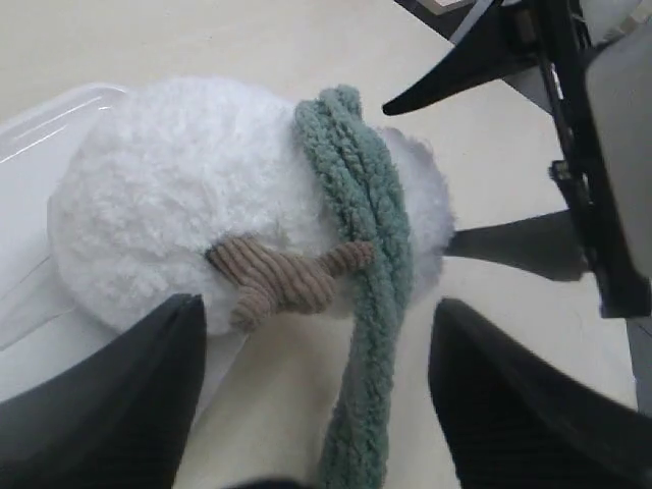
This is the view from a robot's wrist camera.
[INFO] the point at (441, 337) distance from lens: 11.3cm
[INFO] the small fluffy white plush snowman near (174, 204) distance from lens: 19.6cm
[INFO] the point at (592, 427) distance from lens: 6.6cm
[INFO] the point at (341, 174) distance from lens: 18.9cm
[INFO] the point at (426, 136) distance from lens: 60.0cm
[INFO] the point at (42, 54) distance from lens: 37.6cm
